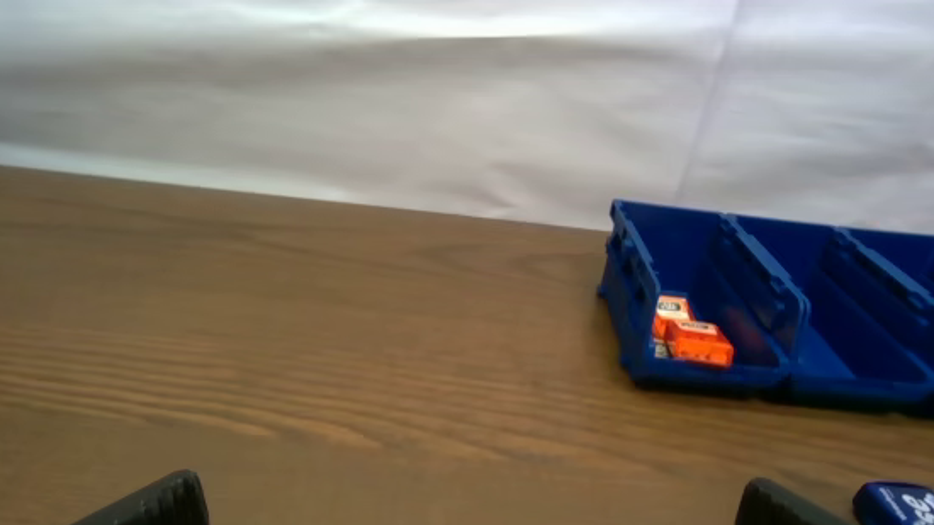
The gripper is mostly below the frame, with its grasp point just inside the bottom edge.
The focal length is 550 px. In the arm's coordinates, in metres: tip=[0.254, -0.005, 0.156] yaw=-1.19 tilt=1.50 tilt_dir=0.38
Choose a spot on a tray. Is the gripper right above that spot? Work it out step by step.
Tray: pixel (795, 367)
Going straight down, the gripper lands: below the picture
Error right in the picture: about 0.217 m
Error up in the picture: about 0.236 m
Picture right, in the arm's axes = (cos(yaw), sin(yaw)) = (cos(-1.19), sin(-1.19)) = (0.372, -0.928)
Picture up, in the arm's axes = (-sin(yaw), cos(yaw)) = (0.928, 0.372)
Move = error right * picture right + error up * picture up = 0.217 * (0.372, -0.928) + 0.236 * (0.928, 0.372) = (0.300, -0.114) m
Target = tip + move = (0.254, -0.005) + (0.300, -0.114) = (0.554, -0.119) m
Length of the move = sqrt(0.300^2 + (-0.114)^2) = 0.321 m
Lined up (within 0.02 m)? 0.321 >= 0.02, so no
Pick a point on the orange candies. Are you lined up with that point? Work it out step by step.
Orange candies: pixel (688, 332)
Going straight down, the gripper lands: below the picture
Error right in the picture: about 0.153 m
Error up in the picture: about 0.261 m
Picture right, in the arm's axes = (cos(yaw), sin(yaw)) = (cos(-1.19), sin(-1.19)) = (0.372, -0.928)
Picture up, in the arm's axes = (-sin(yaw), cos(yaw)) = (0.928, 0.372)
Move = error right * picture right + error up * picture up = 0.153 * (0.372, -0.928) + 0.261 * (0.928, 0.372) = (0.299, -0.045) m
Target = tip + move = (0.254, -0.005) + (0.299, -0.045) = (0.553, -0.050) m
Length of the move = sqrt(0.299^2 + (-0.045)^2) = 0.302 m
Lined up (within 0.02 m)? 0.302 >= 0.02, so no
